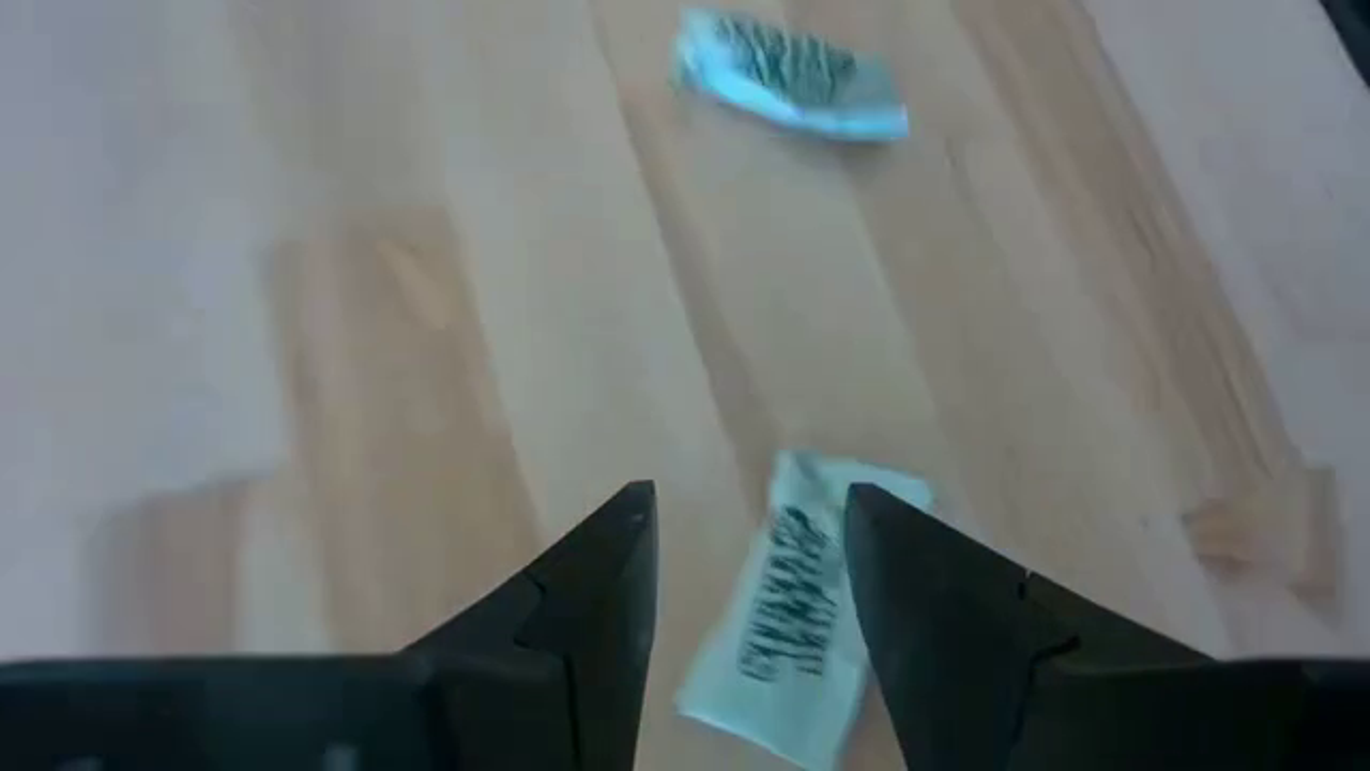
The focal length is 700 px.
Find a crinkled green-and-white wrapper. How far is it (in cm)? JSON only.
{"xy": [793, 78], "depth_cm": 15.8}
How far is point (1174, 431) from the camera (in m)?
0.15
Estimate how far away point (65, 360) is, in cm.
14.5
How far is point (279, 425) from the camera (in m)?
0.14
